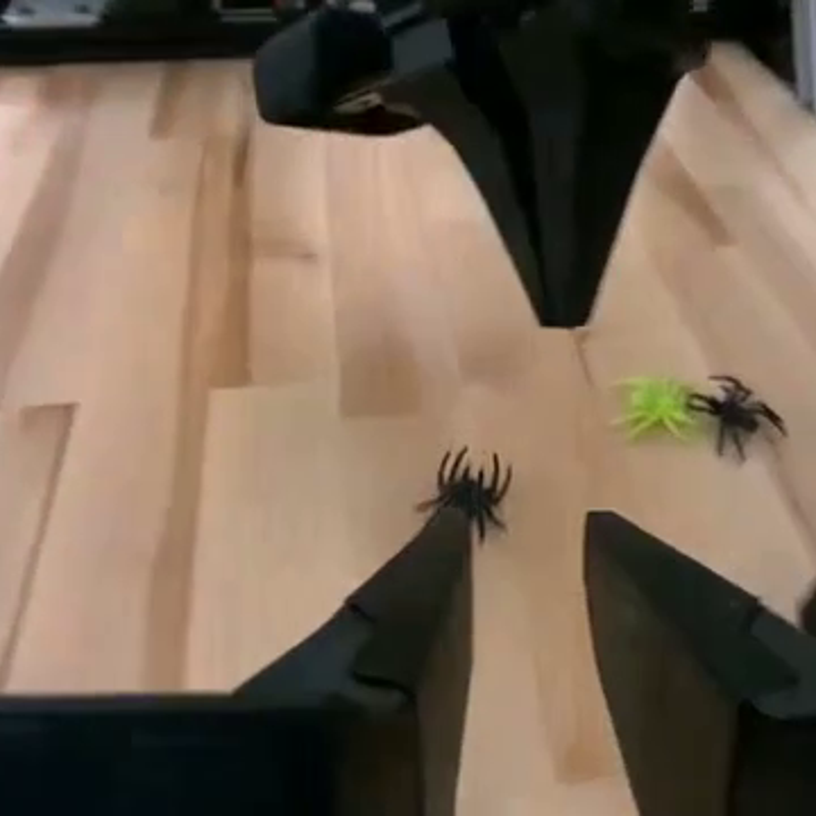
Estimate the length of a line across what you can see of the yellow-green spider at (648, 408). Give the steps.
Physical span ≈ 2.3 cm
Endpoints: (624, 408), (690, 408)
Apparent span = 690 - 624 = 66 px
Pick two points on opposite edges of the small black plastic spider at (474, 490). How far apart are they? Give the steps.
Physical span ≈ 2.2 cm
Endpoints: (437, 472), (500, 503)
Apparent span = √((500 - 437)² + (503 - 472)²) = 70 px
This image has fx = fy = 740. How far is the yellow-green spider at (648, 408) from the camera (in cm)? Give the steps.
Depth = focal length × physical span / apparent span = 740 × 2.3 / 66 = 25.8 cm
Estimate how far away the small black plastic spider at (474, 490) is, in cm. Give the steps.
Depth = focal length × physical span / apparent span = 740 × 2.2 / 70 = 23.3 cm
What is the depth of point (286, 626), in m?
0.196
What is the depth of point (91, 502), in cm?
22.0
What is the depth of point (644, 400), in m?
0.255
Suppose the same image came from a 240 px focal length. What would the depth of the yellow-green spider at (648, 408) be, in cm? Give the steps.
Depth = focal length × physical span / apparent span = 240 × 2.3 / 66 = 8.4 cm
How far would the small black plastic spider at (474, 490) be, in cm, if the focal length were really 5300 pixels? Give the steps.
Depth = focal length × physical span / apparent span = 5300 × 2.2 / 70 = 166.6 cm
